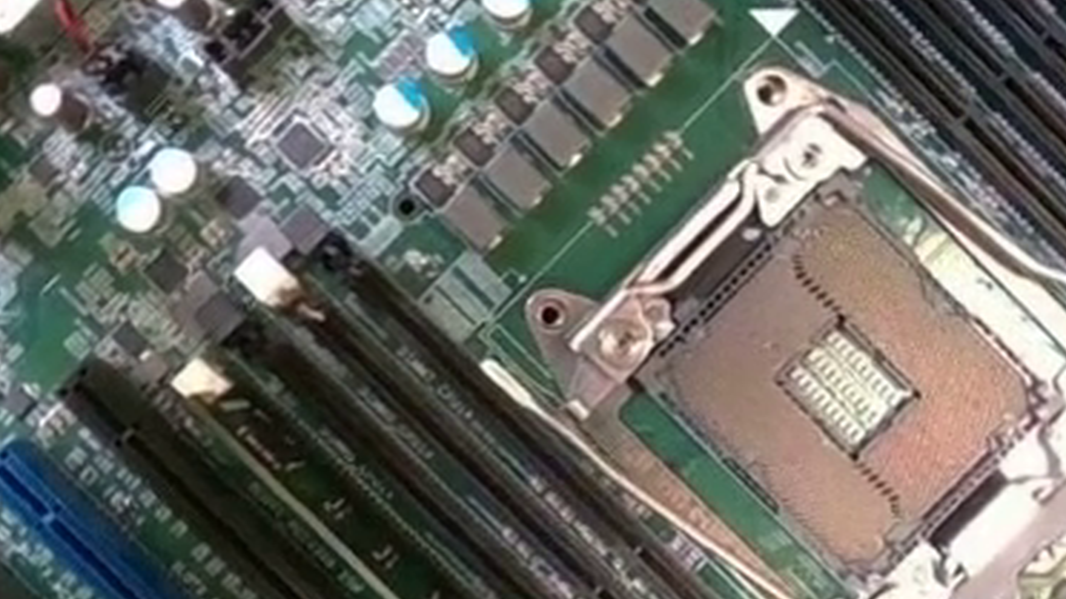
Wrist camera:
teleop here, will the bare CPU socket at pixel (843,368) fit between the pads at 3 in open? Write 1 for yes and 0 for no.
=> 1
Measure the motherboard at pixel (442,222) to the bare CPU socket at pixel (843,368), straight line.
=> 3.1 in
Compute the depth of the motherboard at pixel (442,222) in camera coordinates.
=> 8.1 in
